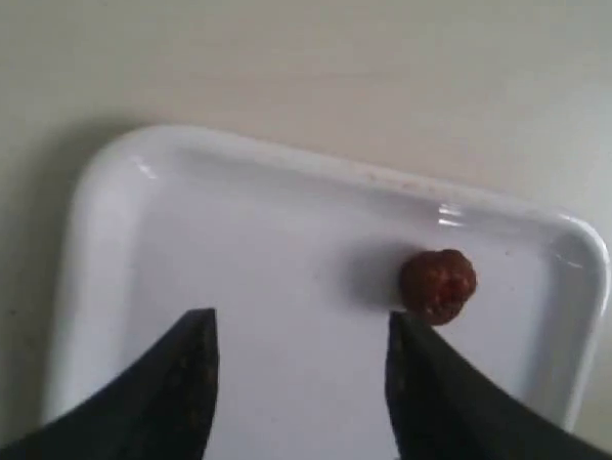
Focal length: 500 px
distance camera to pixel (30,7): 13.8 cm
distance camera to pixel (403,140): 17.5 cm
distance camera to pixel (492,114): 18.2 cm
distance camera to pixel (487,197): 18.2 cm
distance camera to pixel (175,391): 8.5 cm
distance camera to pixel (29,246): 15.1 cm
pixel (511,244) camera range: 19.3 cm
